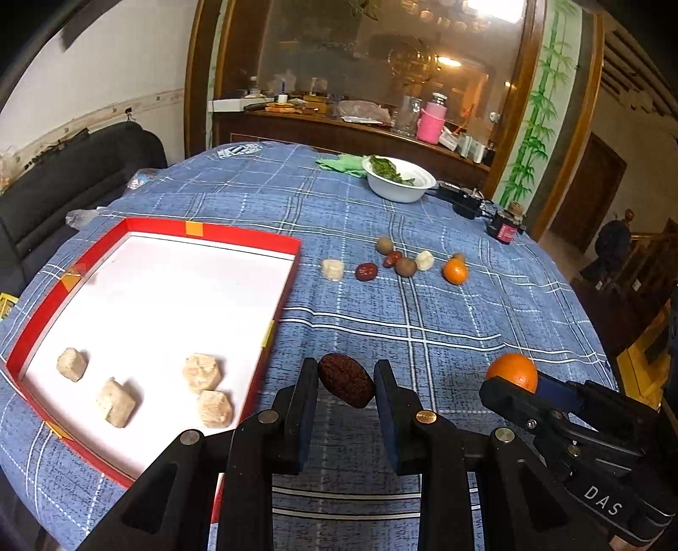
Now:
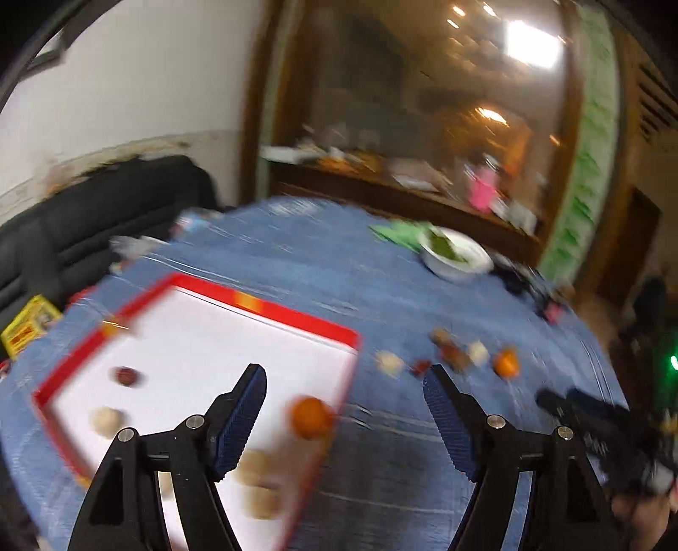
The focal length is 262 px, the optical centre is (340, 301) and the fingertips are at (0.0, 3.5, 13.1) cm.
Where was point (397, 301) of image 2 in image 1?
[341, 219]
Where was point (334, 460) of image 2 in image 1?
[281, 359]
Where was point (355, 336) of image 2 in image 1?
[297, 244]
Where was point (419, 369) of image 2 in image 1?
[364, 273]
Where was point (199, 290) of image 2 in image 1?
[149, 229]
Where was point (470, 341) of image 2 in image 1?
[417, 250]
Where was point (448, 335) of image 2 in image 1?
[393, 243]
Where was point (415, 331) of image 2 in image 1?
[359, 242]
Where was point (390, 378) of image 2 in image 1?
[335, 282]
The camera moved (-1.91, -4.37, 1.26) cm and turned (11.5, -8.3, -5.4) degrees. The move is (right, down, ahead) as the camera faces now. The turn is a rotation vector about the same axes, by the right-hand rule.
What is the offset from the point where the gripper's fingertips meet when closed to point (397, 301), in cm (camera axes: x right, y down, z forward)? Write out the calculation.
Same point in image 1: (341, 219)
Lens distortion: too large to triangulate
Depth by eye ≈ 37.2 cm
Right of the camera ≈ 8.3 cm
Down from the camera ≈ 0.1 cm
From the fingertips = (right, down, depth) - fingertips = (8.3, 0.1, 37.2) - (0.0, 3.5, 13.1) = (8.3, -3.4, 24.1) cm
Between the fingers? no
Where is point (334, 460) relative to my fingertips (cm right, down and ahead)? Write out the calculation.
Same point in image 1: (281, 359)
Lens distortion: too large to triangulate
Depth by eye ≈ 17.7 cm
Right of the camera ≈ -0.5 cm
Down from the camera ≈ 12.5 cm
From the fingertips = (right, down, depth) - fingertips = (-0.5, 12.5, 17.7) - (0.0, 3.5, 13.1) = (-0.5, 9.0, 4.6) cm
Between the fingers? no
